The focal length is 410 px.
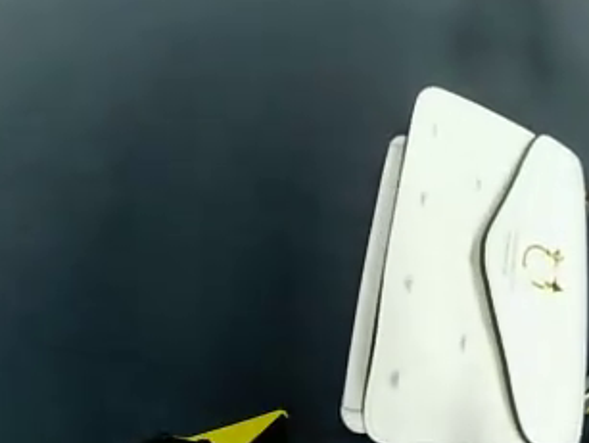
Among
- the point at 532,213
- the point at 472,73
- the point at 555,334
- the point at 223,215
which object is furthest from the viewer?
the point at 472,73

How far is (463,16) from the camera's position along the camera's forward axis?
35.6cm

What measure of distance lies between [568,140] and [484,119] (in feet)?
0.472

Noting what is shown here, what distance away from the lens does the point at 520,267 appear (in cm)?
18.6

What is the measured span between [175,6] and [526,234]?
1.183 ft

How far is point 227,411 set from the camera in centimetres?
21.2

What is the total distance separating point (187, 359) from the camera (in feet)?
0.732

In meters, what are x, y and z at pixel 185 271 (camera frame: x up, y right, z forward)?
(-0.028, -0.069, 0.244)

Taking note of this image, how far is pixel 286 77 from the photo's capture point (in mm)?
306

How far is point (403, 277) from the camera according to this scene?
0.185 metres

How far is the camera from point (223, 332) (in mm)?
230

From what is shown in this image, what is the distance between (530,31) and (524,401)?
0.390 metres

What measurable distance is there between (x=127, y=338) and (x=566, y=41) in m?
0.509

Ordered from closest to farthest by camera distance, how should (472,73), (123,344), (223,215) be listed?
(123,344), (223,215), (472,73)

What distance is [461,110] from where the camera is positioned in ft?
0.743

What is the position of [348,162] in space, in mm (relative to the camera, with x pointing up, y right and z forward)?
(41, 36, 277)

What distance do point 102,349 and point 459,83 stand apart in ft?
1.093

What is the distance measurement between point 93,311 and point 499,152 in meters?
0.269

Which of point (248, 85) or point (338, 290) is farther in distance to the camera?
point (248, 85)

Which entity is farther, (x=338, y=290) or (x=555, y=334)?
(x=338, y=290)

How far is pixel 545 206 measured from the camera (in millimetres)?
202

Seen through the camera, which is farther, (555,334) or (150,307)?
(150,307)

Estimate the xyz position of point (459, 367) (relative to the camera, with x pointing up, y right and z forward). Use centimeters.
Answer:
(-6.8, 7.4, 16.7)
